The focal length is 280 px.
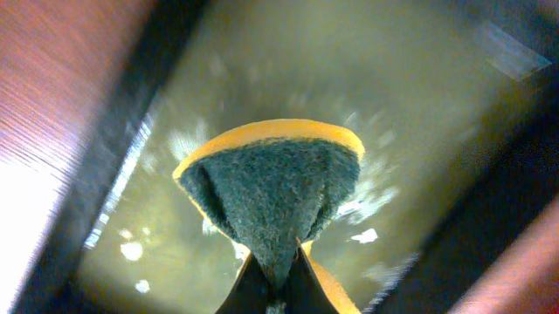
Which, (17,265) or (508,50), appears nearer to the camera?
(508,50)

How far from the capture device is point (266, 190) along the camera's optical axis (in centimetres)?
8.9

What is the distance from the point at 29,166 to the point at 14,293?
0.312 feet

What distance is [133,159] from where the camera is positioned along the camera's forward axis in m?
0.174

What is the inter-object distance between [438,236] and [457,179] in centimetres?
4.0

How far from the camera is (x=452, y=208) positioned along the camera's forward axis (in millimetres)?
180

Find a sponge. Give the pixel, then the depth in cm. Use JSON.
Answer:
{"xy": [275, 188], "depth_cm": 9.0}

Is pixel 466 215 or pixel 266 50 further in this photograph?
pixel 466 215

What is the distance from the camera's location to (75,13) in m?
0.157

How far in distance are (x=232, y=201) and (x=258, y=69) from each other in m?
0.096

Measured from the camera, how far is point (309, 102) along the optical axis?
16.6cm

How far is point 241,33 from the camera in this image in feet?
0.516

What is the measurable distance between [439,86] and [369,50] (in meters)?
0.047

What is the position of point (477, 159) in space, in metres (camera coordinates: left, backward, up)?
(-0.121, -0.173, -0.001)

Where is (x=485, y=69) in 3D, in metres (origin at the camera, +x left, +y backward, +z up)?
(-0.119, -0.162, 0.051)

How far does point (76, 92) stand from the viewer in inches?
6.54

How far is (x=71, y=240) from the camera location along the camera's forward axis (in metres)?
0.183

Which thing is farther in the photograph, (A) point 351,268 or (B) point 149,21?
(A) point 351,268
